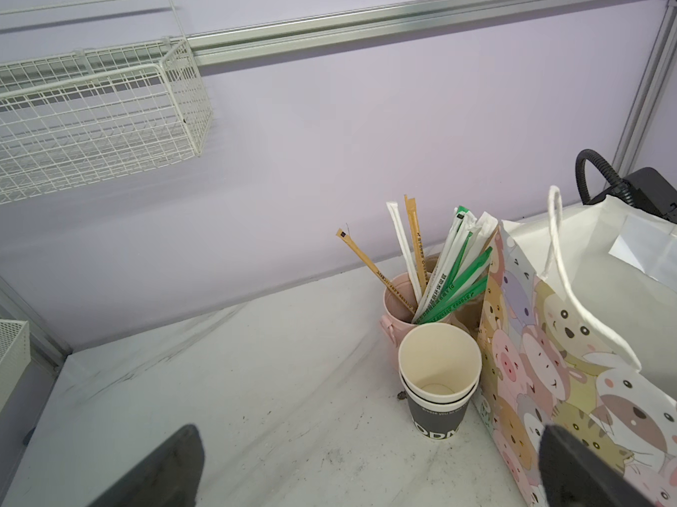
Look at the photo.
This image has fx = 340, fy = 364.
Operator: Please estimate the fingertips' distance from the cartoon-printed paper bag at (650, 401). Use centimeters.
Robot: I'd put it at 17.6 centimeters.
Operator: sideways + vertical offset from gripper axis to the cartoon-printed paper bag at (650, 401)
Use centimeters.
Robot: You'd move 15.1 centimeters right and 6.0 centimeters down.
